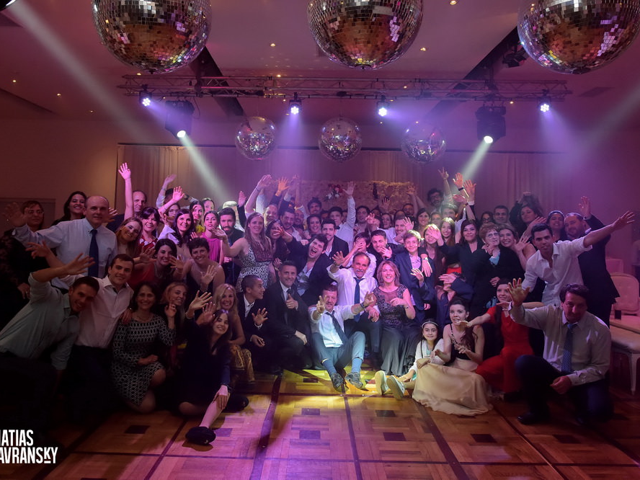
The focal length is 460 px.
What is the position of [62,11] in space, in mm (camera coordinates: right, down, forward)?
(-2470, -2186, 4293)

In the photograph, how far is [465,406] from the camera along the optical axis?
3.66m

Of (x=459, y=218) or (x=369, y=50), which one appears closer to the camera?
(x=369, y=50)

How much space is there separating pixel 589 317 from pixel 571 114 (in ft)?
19.3

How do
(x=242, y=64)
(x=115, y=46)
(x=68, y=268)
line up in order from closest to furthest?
(x=115, y=46), (x=68, y=268), (x=242, y=64)

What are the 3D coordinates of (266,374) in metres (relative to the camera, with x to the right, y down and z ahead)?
(-0.53, 1.32, 4.45)

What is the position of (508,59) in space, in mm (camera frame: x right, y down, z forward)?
(2077, -1993, 5090)

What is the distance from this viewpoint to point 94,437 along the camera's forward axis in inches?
117

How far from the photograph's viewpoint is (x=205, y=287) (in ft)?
14.0

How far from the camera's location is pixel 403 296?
4.60 m

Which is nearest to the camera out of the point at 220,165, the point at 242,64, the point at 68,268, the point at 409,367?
the point at 68,268

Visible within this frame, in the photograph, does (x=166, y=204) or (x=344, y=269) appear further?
(x=166, y=204)

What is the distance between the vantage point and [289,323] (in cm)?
450

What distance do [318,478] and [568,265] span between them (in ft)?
9.40

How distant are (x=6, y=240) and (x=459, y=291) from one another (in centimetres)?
407

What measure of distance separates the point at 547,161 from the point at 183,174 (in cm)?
729

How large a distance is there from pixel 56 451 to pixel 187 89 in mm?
4920

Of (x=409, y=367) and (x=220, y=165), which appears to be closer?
(x=409, y=367)

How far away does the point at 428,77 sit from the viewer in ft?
20.2

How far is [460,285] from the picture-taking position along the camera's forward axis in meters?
4.68

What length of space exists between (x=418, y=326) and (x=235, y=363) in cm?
182

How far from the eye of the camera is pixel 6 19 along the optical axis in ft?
14.7

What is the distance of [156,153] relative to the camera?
903 cm
